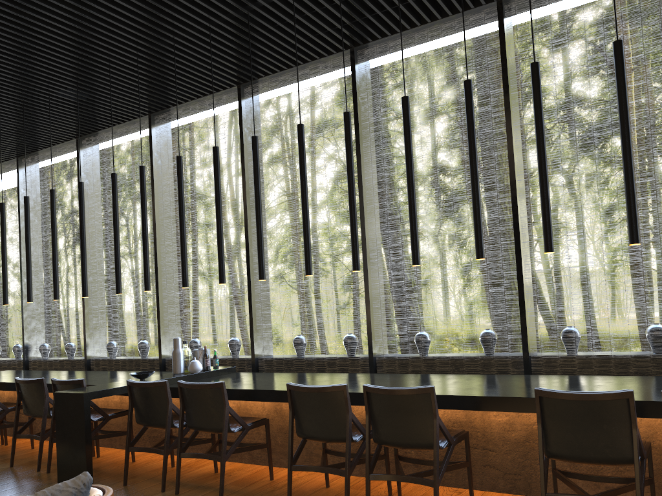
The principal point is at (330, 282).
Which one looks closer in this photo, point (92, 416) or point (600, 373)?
point (600, 373)

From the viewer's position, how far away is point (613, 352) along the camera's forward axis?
462cm

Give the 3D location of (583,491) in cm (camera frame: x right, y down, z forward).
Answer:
(129, 107, 292)

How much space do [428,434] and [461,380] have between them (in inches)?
42.3

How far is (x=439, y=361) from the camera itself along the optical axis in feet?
17.7

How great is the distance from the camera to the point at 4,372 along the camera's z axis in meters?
7.75

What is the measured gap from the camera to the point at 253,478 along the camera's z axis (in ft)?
14.8

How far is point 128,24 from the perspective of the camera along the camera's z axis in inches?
203

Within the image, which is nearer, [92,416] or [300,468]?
[300,468]

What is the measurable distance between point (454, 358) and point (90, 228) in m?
5.51

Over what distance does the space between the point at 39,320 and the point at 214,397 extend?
20.2 feet

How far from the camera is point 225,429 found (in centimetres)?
407

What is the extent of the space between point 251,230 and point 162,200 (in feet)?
5.01

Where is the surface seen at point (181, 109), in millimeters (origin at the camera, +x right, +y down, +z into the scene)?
(-1868, -2163, 7175)

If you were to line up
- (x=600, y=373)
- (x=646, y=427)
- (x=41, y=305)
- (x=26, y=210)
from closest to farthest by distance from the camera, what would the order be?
(x=646, y=427) < (x=600, y=373) < (x=26, y=210) < (x=41, y=305)

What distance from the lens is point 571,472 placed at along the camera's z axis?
3257mm

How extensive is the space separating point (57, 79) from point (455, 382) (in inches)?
208

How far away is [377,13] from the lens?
5629mm

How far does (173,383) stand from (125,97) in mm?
3616

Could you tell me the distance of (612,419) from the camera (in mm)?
2802

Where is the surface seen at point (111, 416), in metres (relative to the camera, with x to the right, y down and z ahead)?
(-1.96, 1.20, 5.10)

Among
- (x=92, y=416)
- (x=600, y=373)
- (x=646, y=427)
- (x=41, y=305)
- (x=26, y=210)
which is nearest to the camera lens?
(x=646, y=427)

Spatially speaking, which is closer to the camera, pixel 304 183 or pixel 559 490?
pixel 559 490
